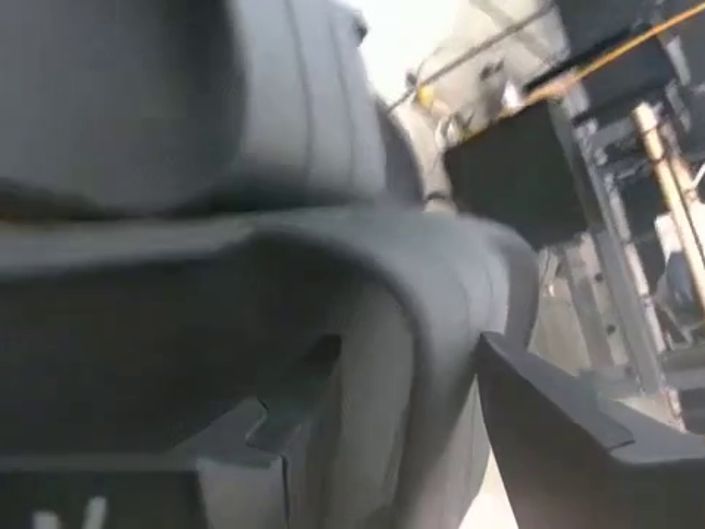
### The surface at (x=458, y=141) and the surface at (x=234, y=246): which of them is farther from the lens?
A. the surface at (x=234, y=246)
B. the surface at (x=458, y=141)
B

### how far between the surface at (x=241, y=272) and the surface at (x=121, y=185)
A. 1.4 in
B. 0.7 in
A

### Give me the depth of the surface at (x=605, y=206).
A. 45.6 in
B. 85.4 in
B

### How far from the camera would you say the surface at (x=575, y=162) is?
A. 77.6 in
B. 10.1 in
C. 39.3 in
D. 19.9 in
A

